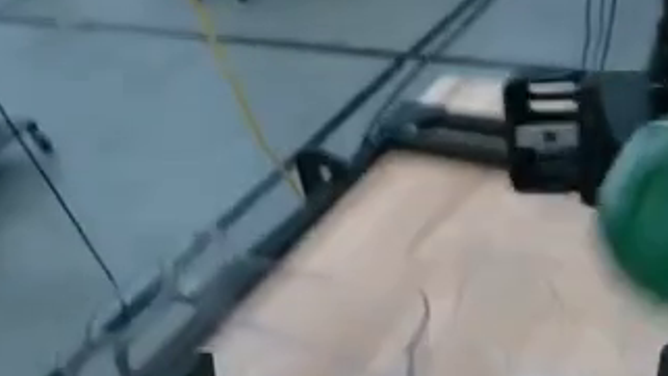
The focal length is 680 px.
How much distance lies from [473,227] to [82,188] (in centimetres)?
223.1

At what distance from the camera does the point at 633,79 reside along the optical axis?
272 millimetres

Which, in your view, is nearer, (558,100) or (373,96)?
(558,100)

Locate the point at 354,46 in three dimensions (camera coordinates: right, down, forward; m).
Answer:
(0.099, -0.632, 3.115)

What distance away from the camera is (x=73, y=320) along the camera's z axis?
197.4cm

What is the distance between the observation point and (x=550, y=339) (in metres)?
0.535

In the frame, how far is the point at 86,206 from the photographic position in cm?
249.3

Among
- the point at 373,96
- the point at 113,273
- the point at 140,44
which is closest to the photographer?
the point at 113,273

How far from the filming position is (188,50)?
3525 mm

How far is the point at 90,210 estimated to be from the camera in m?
2.459

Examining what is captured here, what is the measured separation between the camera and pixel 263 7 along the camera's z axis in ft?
12.474

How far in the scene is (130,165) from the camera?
2.675m

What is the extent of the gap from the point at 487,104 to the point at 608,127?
1.898 feet

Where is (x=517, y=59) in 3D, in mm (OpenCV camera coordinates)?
(715, -498, 2640)

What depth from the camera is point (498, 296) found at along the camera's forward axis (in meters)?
0.588

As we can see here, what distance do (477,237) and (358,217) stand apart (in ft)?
0.445

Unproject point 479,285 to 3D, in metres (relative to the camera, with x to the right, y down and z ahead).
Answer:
(0.133, 0.089, 0.603)

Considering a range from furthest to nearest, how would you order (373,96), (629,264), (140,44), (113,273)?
(140,44) → (373,96) → (113,273) → (629,264)

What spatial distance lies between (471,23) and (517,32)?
251mm

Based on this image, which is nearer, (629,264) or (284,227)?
(629,264)

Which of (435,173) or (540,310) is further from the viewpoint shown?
(435,173)

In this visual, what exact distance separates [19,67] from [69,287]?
2.154 m

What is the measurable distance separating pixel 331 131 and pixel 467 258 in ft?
6.339
